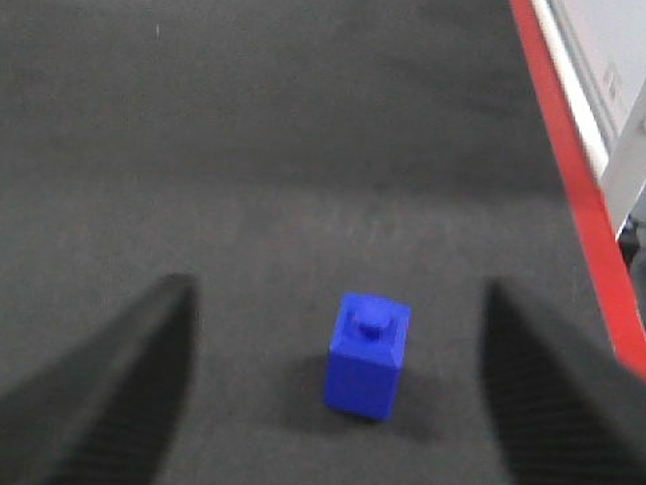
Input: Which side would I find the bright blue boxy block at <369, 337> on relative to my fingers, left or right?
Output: right
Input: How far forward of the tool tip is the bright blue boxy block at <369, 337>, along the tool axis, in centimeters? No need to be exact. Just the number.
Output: 24
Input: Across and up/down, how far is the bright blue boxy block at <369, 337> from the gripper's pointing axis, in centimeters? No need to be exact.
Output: 2 to the right, then 18 down
